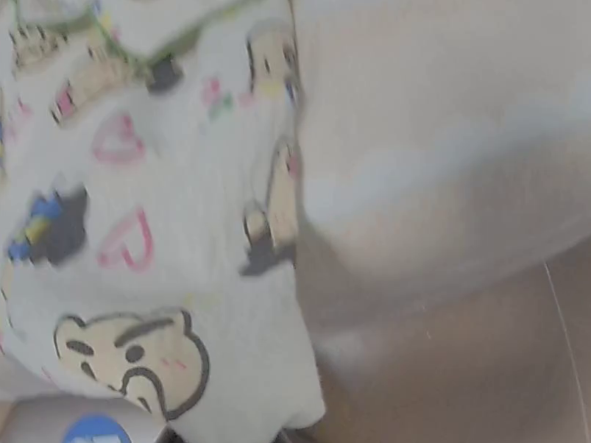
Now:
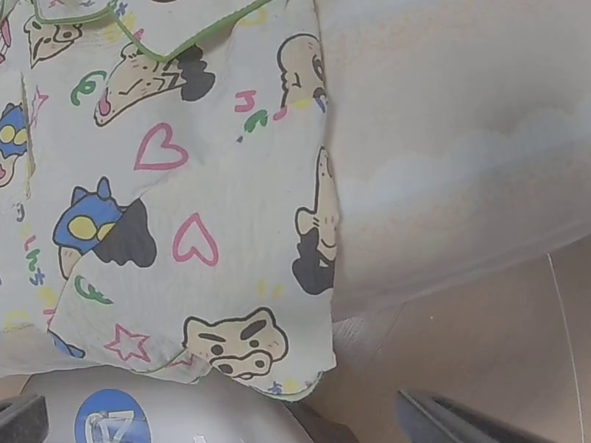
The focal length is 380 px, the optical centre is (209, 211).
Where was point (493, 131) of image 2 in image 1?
[481, 118]
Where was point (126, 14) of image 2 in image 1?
[102, 11]
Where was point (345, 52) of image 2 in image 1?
[320, 43]
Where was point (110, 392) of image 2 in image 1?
[95, 418]
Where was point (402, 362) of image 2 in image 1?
[401, 382]
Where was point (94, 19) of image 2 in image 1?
[76, 22]
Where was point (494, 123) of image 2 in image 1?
[481, 109]
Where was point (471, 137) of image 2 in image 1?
[458, 125]
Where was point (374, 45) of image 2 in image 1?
[350, 35]
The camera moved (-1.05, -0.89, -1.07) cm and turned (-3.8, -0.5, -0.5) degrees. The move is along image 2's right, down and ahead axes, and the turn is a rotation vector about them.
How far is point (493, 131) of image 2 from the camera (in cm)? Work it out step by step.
Same point in image 1: (481, 118)
Lens distortion: too large to triangulate
Depth by eye ≈ 12.1 cm
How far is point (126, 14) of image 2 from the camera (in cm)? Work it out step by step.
Same point in image 1: (102, 11)
Lens distortion: too large to triangulate
Depth by eye ≈ 16.8 cm
